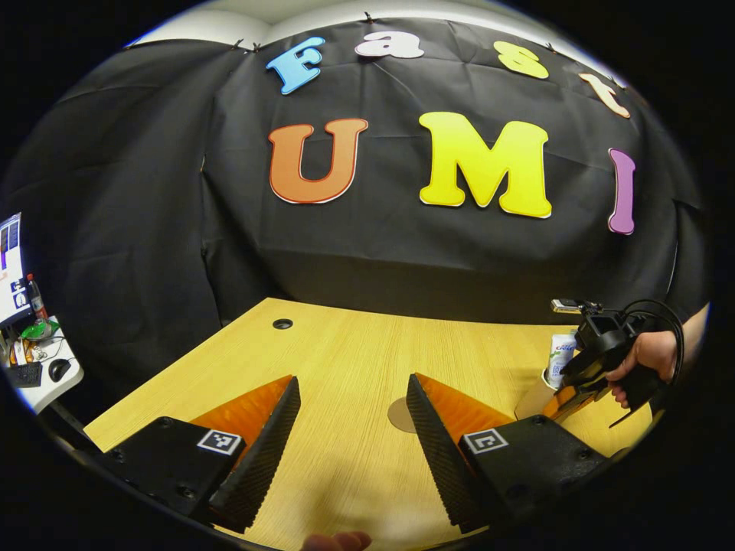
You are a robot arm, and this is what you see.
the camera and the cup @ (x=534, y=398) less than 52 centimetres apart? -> yes
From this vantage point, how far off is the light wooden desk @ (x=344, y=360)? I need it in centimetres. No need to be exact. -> ~49 centimetres
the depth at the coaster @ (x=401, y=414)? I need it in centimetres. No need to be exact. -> ~34 centimetres
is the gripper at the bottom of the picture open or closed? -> the gripper is open, with a wide gap between its jaws.
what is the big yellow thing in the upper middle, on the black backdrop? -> it's a big letter m.
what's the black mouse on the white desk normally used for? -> controlling a computer
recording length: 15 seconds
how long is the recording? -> the recording is 15 seconds long.
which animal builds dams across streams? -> a beaver
